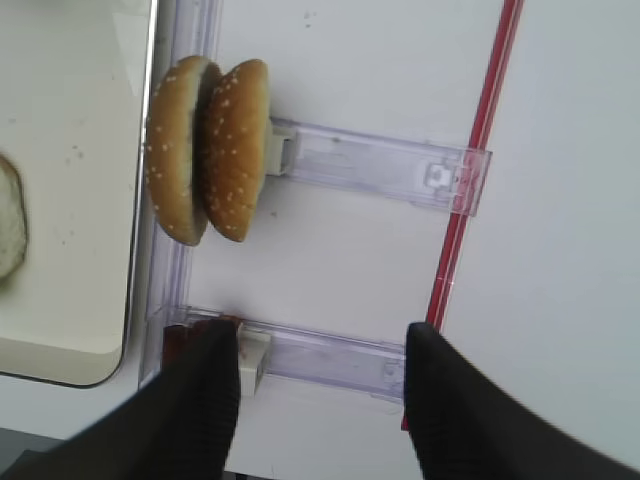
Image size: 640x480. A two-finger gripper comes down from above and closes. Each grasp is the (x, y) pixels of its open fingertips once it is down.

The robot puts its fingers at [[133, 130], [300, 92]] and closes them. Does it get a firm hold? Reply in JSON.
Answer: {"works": true}

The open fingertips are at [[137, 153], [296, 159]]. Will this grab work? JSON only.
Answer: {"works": true}

